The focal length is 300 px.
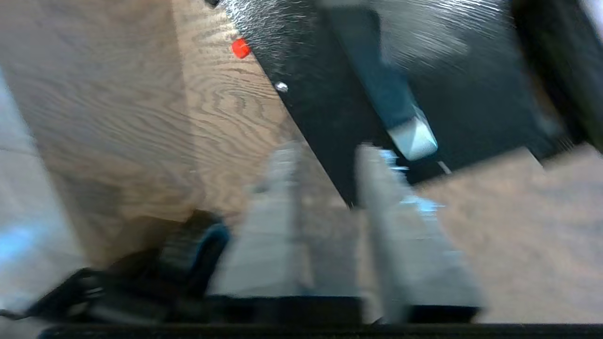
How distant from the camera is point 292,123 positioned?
0.43m

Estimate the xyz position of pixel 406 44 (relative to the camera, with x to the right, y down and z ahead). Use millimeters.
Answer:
(75, -88, 211)

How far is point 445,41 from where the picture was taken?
20.4cm

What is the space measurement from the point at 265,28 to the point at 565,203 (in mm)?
423

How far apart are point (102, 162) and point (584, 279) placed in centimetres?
81.4

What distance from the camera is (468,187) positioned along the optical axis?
404 millimetres

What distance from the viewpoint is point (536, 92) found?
0.22m

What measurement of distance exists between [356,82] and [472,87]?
0.272 feet

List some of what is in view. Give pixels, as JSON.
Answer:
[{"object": "red latch", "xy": [240, 47]}]

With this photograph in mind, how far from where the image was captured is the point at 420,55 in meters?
0.21

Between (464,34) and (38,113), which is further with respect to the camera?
(38,113)

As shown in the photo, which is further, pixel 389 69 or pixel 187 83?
pixel 187 83

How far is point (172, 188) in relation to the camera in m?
0.55

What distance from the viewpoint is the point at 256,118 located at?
1.437 feet

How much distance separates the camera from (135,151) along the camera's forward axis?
53.2 centimetres

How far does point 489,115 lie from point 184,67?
0.38m

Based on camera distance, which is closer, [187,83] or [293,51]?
[293,51]

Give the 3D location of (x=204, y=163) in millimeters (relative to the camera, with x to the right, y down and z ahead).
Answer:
(-158, -12, 505)
